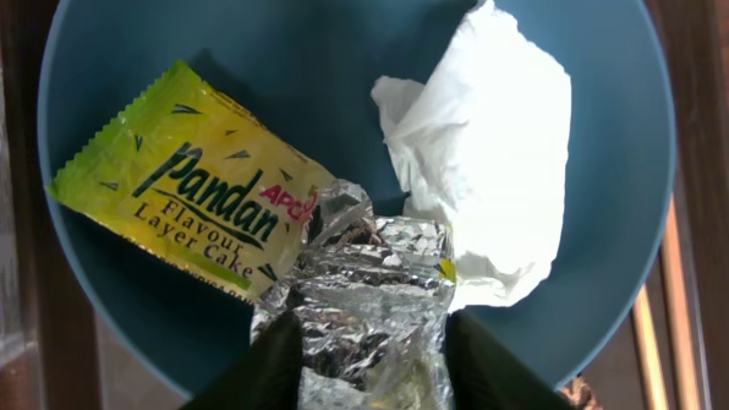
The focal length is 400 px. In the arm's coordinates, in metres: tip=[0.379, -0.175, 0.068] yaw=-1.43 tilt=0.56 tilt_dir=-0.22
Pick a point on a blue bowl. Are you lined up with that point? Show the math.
Blue bowl: at (291, 36)
Spot straight below the gripper: (363, 320)
Offset right in the picture ~ -0.020 m
Offset up in the picture ~ 0.100 m
Picture right, in the arm's axes = (cos(yaw), sin(yaw)) = (cos(-1.43), sin(-1.43)) = (0.140, -0.990)
Picture up, in the arm's axes = (-sin(yaw), cos(yaw)) = (0.990, 0.140)
Move = offset right * picture right + offset up * picture up = -0.020 * (0.140, -0.990) + 0.100 * (0.990, 0.140) = (0.096, 0.034) m
Goal = tip + move = (0.379, -0.175) + (0.096, 0.034) = (0.475, -0.141) m
Distance to move = sqrt(0.096**2 + 0.034**2) = 0.102 m
Lined up (within 0.02 m)? 0.102 >= 0.02, so no
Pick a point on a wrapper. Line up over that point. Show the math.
Wrapper: at (185, 176)
Spot straight below the gripper: (363, 320)
Offset right in the picture ~ -0.051 m
Offset up in the picture ~ 0.039 m
Picture right, in the arm's axes = (cos(yaw), sin(yaw)) = (cos(-1.43), sin(-1.43)) = (0.140, -0.990)
Picture up, in the arm's axes = (-sin(yaw), cos(yaw)) = (0.990, 0.140)
Move = offset right * picture right + offset up * picture up = -0.051 * (0.140, -0.990) + 0.039 * (0.990, 0.140) = (0.031, 0.056) m
Goal = tip + move = (0.379, -0.175) + (0.031, 0.056) = (0.410, -0.119) m
Distance to move = sqrt(0.031**2 + 0.056**2) = 0.064 m
Lined up before moving (within 0.02 m)? 0.064 >= 0.02, so no
